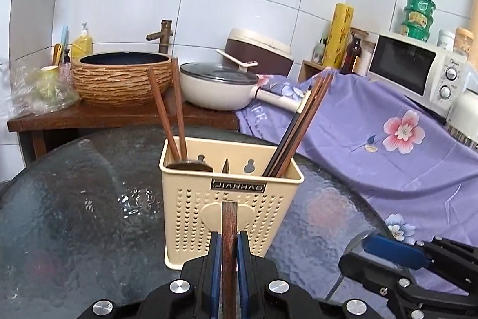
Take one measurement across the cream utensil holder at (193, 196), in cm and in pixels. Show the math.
Physical span ≈ 13.3 cm
Opposite edges: (163, 204), (293, 197)
Apparent span = √((293 - 163)² + (204 - 197)²) = 130 px
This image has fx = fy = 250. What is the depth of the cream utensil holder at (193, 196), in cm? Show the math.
Depth = focal length · physical span / apparent span = 250 · 13.3 / 130 = 25.6 cm
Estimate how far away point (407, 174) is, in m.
0.63
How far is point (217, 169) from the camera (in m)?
0.30
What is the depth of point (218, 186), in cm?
23.8
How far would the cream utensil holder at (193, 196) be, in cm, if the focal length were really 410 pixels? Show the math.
Depth = focal length · physical span / apparent span = 410 · 13.3 / 130 = 41.9 cm
